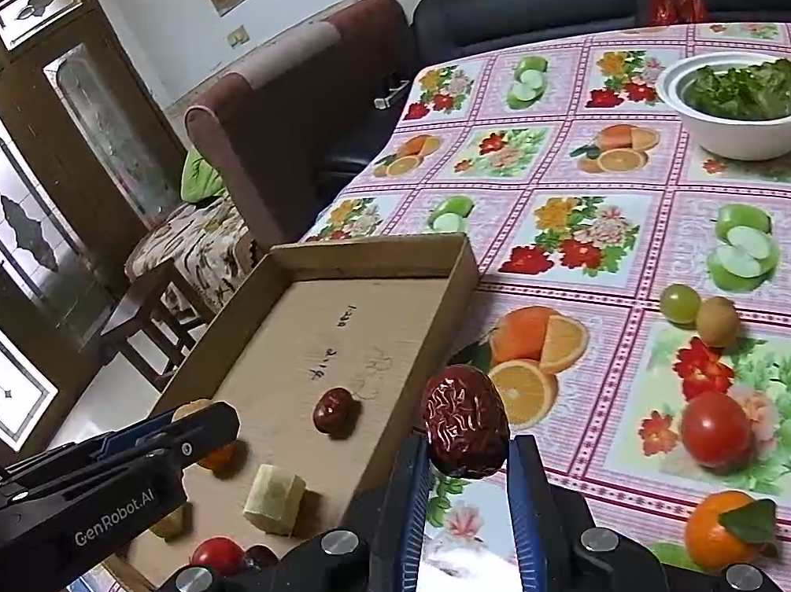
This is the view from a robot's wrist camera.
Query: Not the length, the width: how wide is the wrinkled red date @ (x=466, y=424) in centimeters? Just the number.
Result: 2.1
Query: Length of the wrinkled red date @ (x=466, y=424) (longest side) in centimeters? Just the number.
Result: 3.1
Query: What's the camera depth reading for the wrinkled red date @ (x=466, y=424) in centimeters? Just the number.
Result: 12.1
